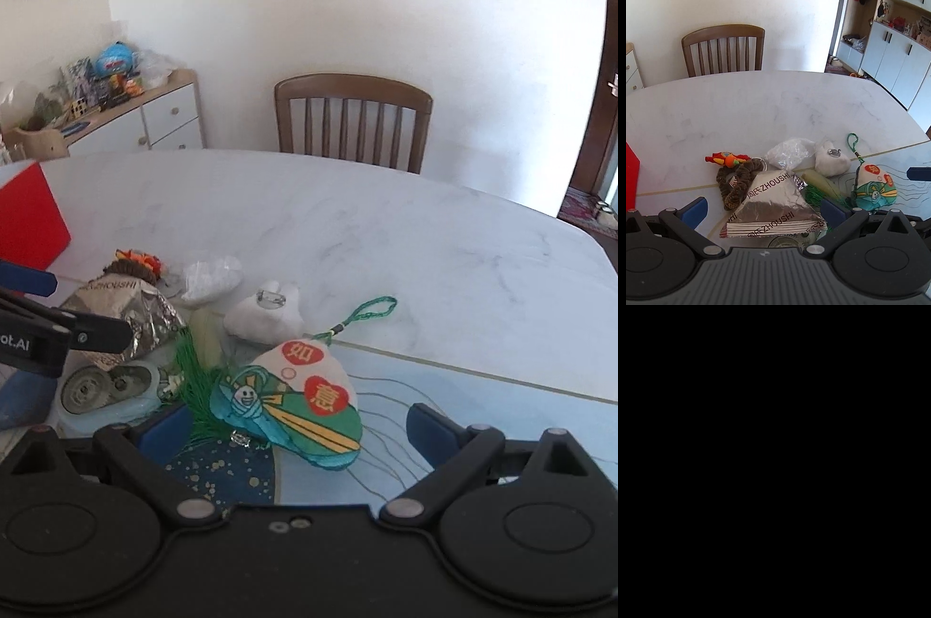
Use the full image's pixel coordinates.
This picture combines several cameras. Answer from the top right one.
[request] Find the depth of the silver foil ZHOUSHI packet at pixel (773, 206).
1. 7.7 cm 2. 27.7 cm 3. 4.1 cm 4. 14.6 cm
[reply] 4.
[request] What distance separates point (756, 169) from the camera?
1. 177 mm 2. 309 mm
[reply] 1.
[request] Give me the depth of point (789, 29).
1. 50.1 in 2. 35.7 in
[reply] 2.
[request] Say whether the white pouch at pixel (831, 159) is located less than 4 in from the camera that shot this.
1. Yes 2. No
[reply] 2.
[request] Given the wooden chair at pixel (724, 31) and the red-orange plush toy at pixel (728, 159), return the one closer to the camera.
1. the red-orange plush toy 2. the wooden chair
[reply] 1.
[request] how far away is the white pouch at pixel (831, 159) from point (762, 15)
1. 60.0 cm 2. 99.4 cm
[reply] 2.
